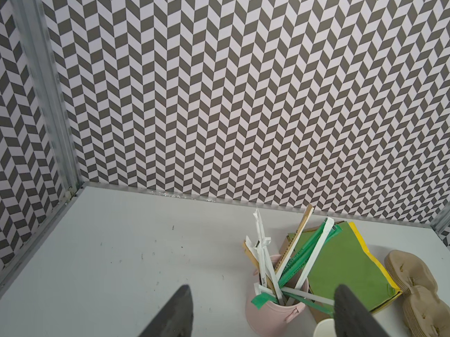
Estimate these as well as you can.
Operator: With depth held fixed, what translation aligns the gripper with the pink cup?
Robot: Just 26 mm to the right and 327 mm down.
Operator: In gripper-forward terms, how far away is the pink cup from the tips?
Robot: About 181 mm along the axis.
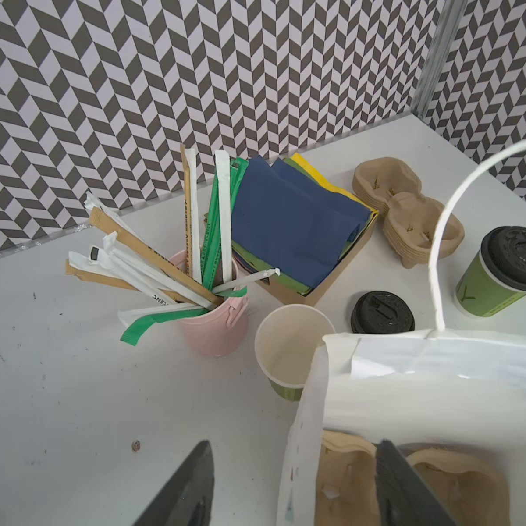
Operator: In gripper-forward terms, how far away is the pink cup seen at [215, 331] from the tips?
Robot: About 234 mm along the axis.
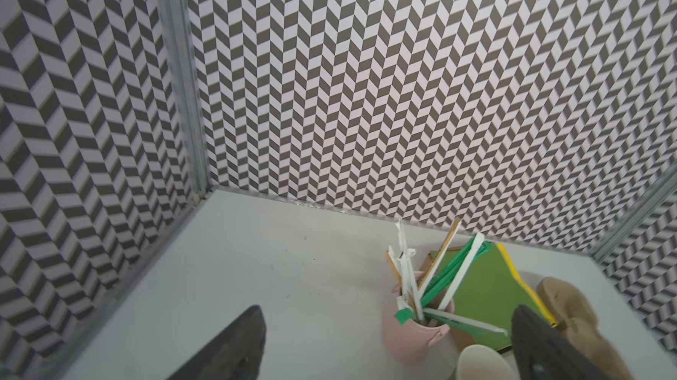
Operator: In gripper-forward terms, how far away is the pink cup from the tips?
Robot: About 179 mm along the axis.
